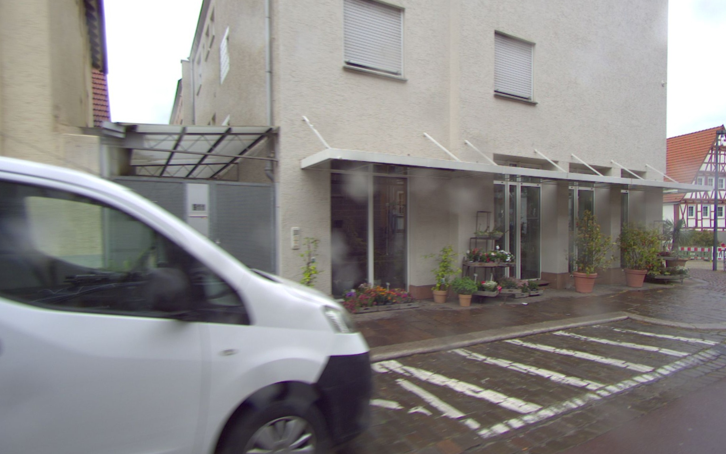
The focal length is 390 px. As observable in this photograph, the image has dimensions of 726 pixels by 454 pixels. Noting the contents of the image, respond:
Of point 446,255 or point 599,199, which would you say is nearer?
point 446,255

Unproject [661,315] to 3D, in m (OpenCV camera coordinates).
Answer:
(5.20, 1.48, 6.65)

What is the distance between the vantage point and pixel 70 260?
176 centimetres

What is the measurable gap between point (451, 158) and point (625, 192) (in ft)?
27.6

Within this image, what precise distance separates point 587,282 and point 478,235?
3121 millimetres

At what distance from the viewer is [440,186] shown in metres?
8.16

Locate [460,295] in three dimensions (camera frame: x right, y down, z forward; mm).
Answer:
(1838, 1243, 7273)

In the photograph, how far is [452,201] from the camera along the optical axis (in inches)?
318

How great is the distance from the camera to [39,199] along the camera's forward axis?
1681mm

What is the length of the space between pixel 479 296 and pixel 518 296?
834 millimetres

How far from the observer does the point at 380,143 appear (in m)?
7.37

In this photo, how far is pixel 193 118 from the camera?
587 centimetres

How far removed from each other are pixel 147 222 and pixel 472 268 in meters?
6.64

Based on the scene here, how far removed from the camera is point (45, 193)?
5.61 ft

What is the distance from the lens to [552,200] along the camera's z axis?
31.7 feet

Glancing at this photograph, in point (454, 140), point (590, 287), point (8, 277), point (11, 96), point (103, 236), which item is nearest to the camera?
point (103, 236)

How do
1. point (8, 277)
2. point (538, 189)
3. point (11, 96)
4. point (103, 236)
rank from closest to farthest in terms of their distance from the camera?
point (103, 236) → point (8, 277) → point (11, 96) → point (538, 189)

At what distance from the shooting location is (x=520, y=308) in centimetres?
819

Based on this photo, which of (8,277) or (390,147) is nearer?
(8,277)

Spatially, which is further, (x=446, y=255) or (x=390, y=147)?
(x=446, y=255)

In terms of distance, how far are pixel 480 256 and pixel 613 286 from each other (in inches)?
166

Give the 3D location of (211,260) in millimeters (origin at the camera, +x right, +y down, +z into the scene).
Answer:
(-767, 164, 1999)

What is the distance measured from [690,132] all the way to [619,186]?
39.0m
